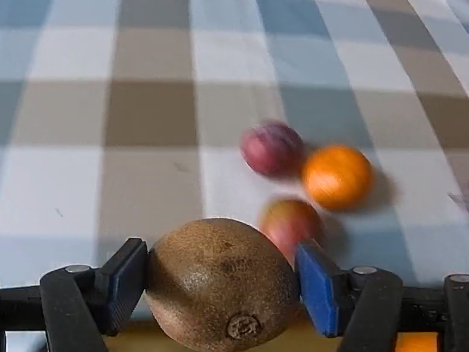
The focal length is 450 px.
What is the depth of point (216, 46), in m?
0.355
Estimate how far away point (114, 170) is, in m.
0.268
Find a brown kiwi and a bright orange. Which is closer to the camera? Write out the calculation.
Brown kiwi: at (219, 287), depth ≈ 13.0 cm
Bright orange: at (339, 174), depth ≈ 25.1 cm
Comparison: 13.0 < 25.1
Answer: brown kiwi
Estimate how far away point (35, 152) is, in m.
0.266
